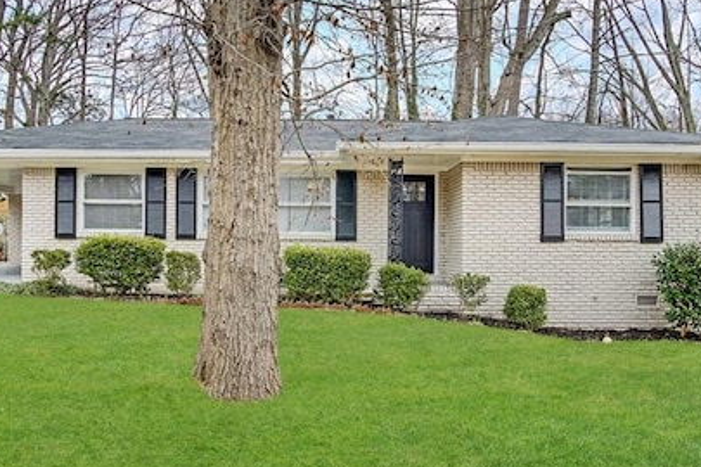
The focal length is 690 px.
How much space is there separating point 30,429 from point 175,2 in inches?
121

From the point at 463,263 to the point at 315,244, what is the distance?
2616 mm

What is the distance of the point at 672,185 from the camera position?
11.1 meters

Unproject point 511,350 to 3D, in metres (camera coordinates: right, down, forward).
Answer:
(1.79, 1.29, 7.77)

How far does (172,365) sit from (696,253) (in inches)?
307

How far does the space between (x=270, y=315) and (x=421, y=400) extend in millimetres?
1369

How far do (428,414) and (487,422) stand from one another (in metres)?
0.43

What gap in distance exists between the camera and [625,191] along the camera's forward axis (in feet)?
36.6

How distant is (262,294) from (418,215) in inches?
310

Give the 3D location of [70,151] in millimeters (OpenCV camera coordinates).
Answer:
(-4683, -1376, 11399)

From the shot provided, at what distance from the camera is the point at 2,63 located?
75.7ft

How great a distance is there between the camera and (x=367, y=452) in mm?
4359

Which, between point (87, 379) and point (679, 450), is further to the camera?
point (87, 379)

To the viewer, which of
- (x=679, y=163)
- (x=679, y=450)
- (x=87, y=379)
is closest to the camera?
(x=679, y=450)

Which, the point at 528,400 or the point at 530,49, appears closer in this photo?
the point at 528,400

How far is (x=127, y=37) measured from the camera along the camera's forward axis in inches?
195

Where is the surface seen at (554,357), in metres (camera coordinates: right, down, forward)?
(2.20, 1.33, 7.57)

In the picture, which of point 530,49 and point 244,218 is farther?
point 530,49

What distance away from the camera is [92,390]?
537cm

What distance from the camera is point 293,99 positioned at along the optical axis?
4779 mm

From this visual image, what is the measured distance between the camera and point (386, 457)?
4.29 m

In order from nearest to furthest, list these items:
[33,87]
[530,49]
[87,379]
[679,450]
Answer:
1. [679,450]
2. [87,379]
3. [530,49]
4. [33,87]

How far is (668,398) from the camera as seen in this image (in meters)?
6.02
